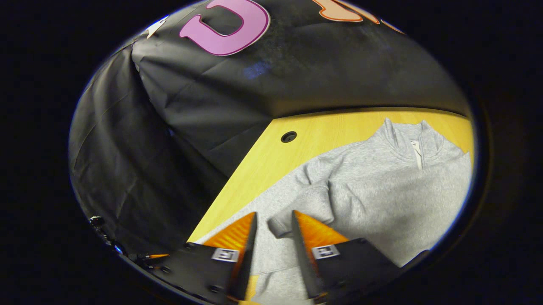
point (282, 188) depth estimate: 26.4 centimeters
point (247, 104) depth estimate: 43.2 centimeters
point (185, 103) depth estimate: 42.6 centimeters
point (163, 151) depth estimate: 49.9 centimeters
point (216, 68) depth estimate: 31.0 centimeters
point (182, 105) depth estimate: 43.5 centimeters
